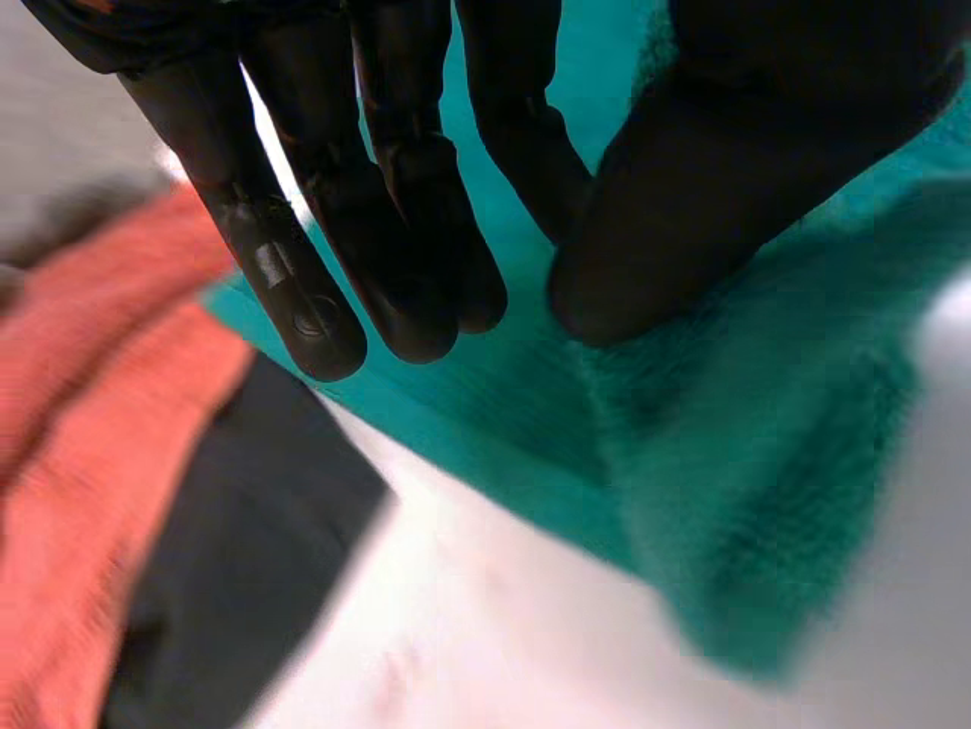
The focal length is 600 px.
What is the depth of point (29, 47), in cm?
52.5
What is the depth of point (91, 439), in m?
0.246
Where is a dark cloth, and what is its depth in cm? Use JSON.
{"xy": [278, 500], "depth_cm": 21.6}
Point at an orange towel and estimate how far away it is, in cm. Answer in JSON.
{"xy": [119, 371], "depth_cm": 26.7}
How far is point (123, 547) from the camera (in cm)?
21.8
